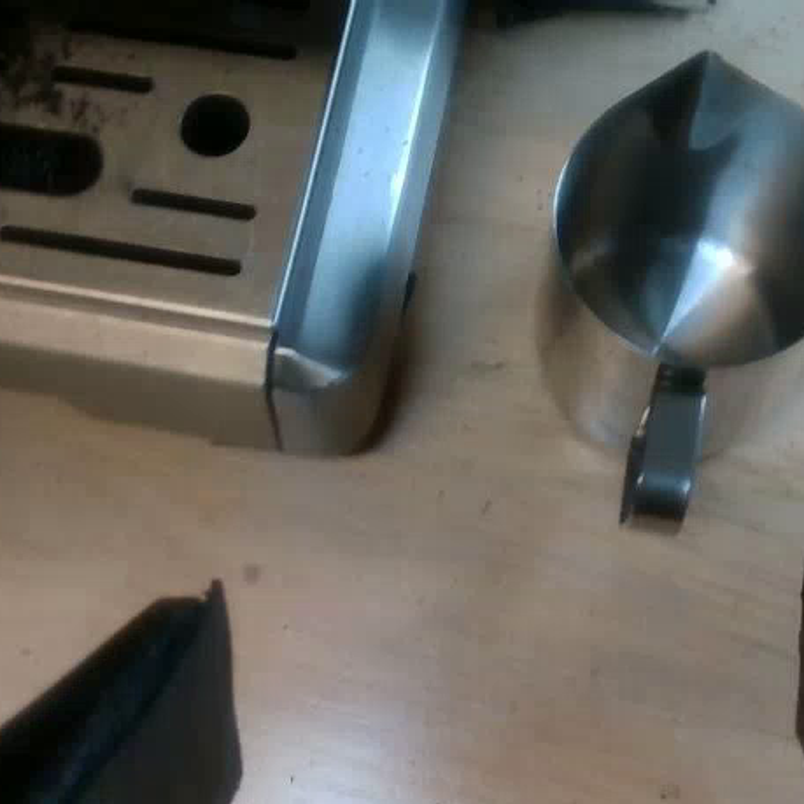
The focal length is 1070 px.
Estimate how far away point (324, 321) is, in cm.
28.5
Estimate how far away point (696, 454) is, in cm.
24.2
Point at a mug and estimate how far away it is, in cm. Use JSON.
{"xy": [706, 226], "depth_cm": 29.0}
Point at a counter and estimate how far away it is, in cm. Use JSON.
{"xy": [444, 615], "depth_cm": 31.7}
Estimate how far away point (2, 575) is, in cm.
32.3
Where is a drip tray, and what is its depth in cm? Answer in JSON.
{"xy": [111, 226], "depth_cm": 28.9}
